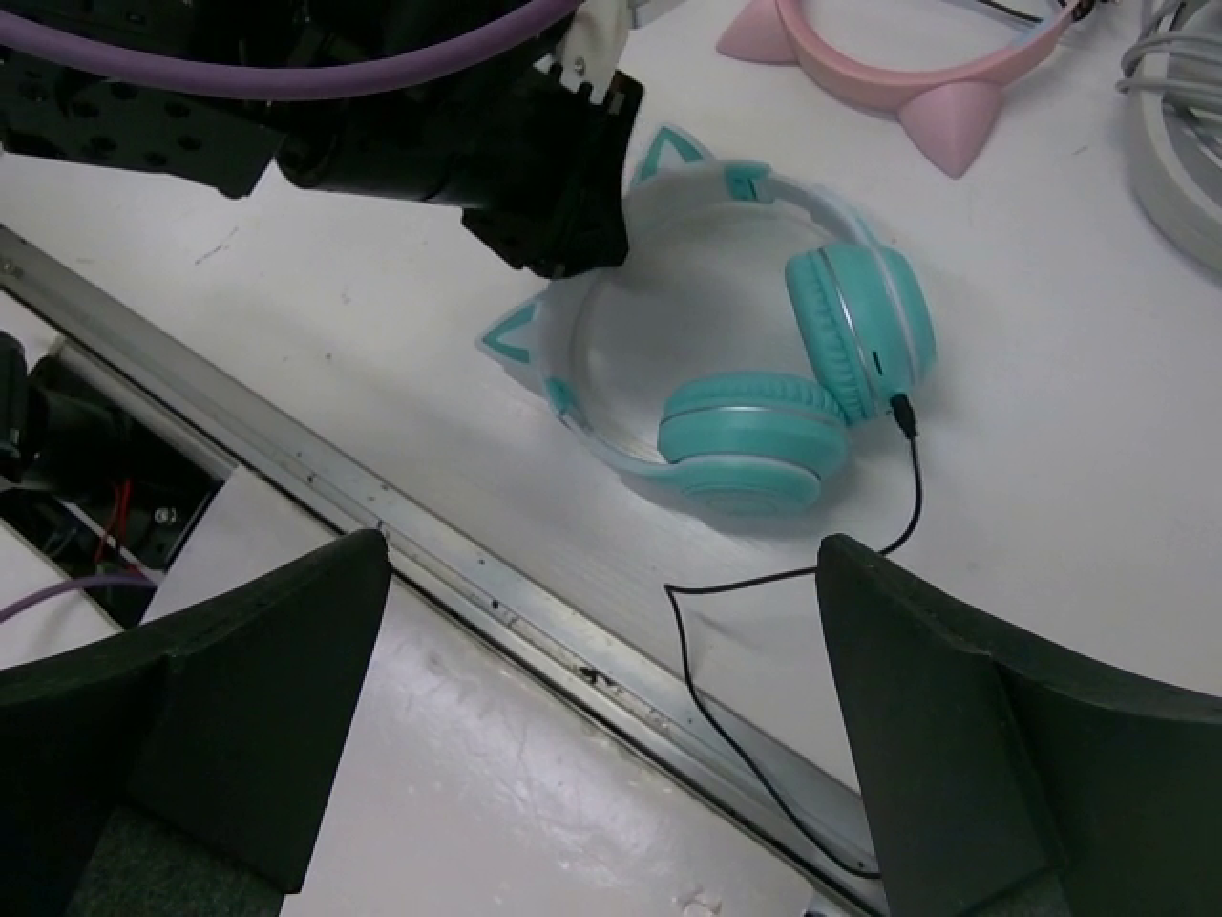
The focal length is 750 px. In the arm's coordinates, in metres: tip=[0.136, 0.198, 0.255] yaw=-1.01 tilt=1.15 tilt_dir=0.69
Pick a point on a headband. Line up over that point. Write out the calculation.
Headband: at (948, 106)
Spot straight below the gripper: (755, 610)
Offset right in the image ≈ 0.114 m
Offset up in the image ≈ 0.257 m
Image right, in the arm's axes = (cos(yaw), sin(yaw)) = (cos(-1.01), sin(-1.01)) = (0.532, -0.847)
Image up, in the arm's axes = (-sin(yaw), cos(yaw)) = (0.847, 0.532)
Move = offset right × image right + offset up × image up = 0.114 × (0.532, -0.847) + 0.257 × (0.847, 0.532) = (0.278, 0.040) m
Goal = tip + move = (0.136, 0.198) + (0.278, 0.040) = (0.414, 0.238) m
Distance to move = √(0.278² + 0.040²) = 0.281 m
Already lined up (within 0.02 m)? 0.281 ≥ 0.02, so no
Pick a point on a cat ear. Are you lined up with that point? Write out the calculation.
Cat ear: at (673, 151)
Spot straight below the gripper: (755, 610)
Offset right in the image ≈ -0.034 m
Offset up in the image ≈ 0.255 m
Image right, in the arm's axes = (cos(yaw), sin(yaw)) = (cos(-1.01), sin(-1.01)) = (0.532, -0.847)
Image up, in the arm's axes = (-sin(yaw), cos(yaw)) = (0.847, 0.532)
Move = offset right × image right + offset up × image up = -0.034 × (0.532, -0.847) + 0.255 × (0.847, 0.532) = (0.198, 0.164) m
Goal = tip + move = (0.136, 0.198) + (0.198, 0.164) = (0.334, 0.362) m
Distance to move = √(0.198² + 0.164²) = 0.257 m
Lined up (within 0.02 m)? 0.257 ≥ 0.02, so no
